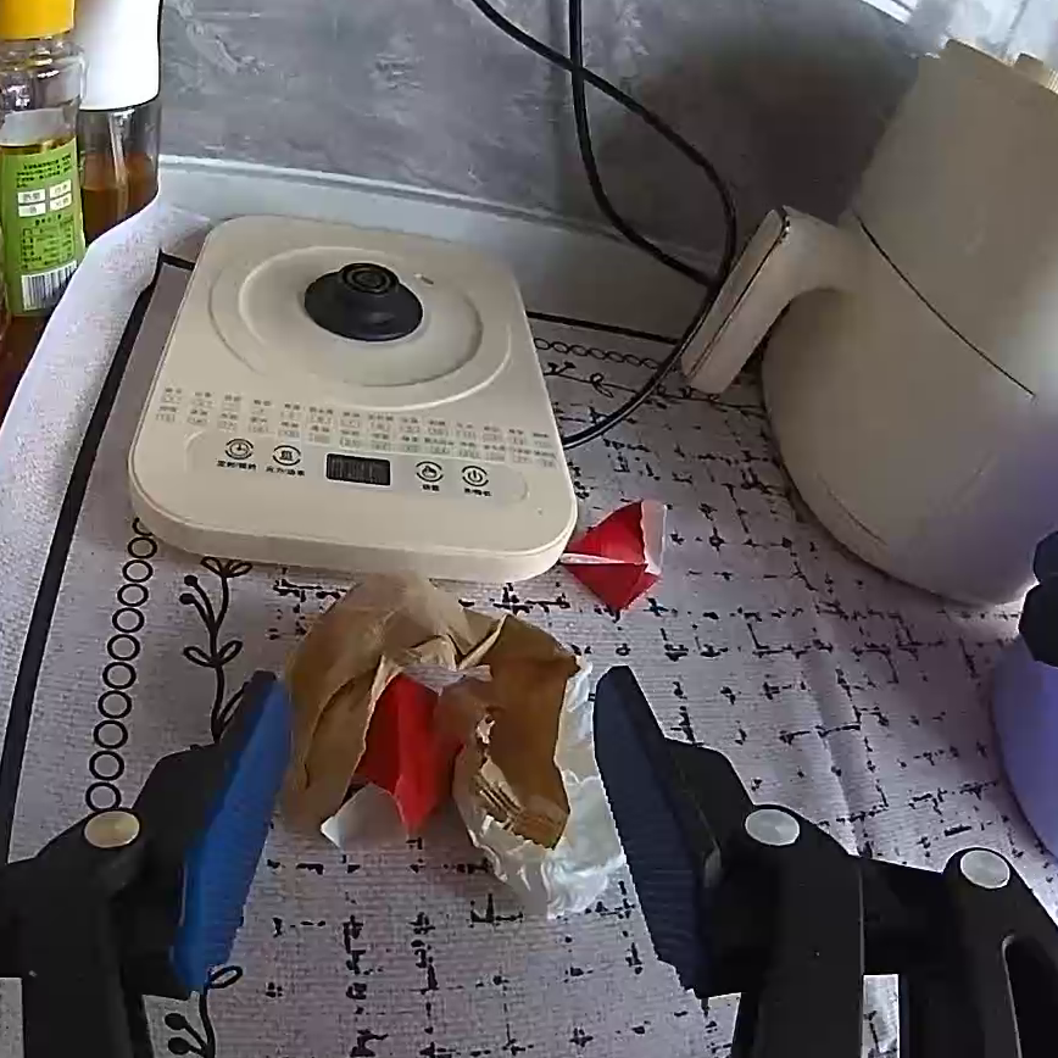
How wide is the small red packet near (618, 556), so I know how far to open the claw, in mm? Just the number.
36

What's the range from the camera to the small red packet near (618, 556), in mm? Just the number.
304

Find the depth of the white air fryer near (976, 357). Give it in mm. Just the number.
259

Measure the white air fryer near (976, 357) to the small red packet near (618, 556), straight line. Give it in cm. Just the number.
18.5

